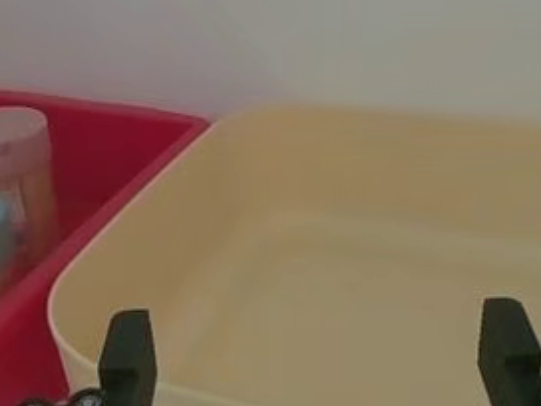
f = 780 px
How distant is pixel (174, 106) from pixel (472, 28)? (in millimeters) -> 195 mm.
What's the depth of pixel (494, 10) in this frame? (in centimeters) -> 40.5 cm.
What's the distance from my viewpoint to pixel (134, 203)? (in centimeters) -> 35.7 cm.
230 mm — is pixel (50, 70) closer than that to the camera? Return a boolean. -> False
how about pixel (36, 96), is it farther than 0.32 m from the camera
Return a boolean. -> True
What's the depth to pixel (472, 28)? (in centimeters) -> 41.4 cm.
